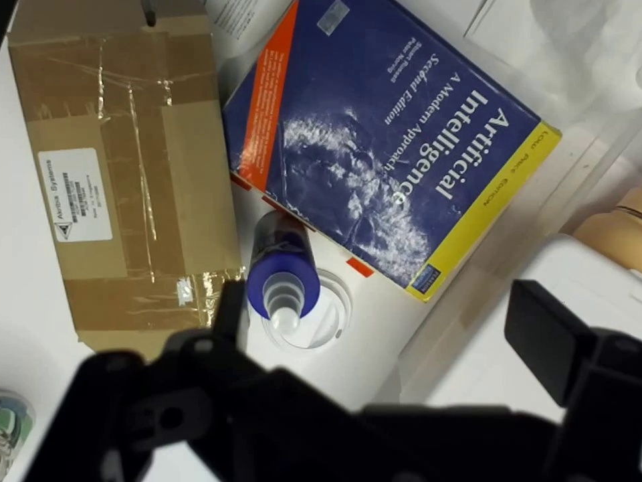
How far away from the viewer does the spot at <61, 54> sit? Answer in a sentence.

The z-distance from the camera to the spot at <61, 54> is 355 millimeters.

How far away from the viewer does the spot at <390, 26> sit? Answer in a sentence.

The z-distance from the camera to the spot at <390, 26> is 385 millimeters.

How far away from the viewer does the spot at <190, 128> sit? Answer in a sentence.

The z-distance from the camera to the spot at <190, 128> is 375 millimeters.

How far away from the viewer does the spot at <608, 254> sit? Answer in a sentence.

The z-distance from the camera to the spot at <608, 254> is 435 millimeters.

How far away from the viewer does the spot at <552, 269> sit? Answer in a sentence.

The z-distance from the camera to the spot at <552, 269> is 368 millimeters.

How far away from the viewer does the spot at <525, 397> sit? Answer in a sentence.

The z-distance from the camera to the spot at <525, 397> is 393 millimeters.

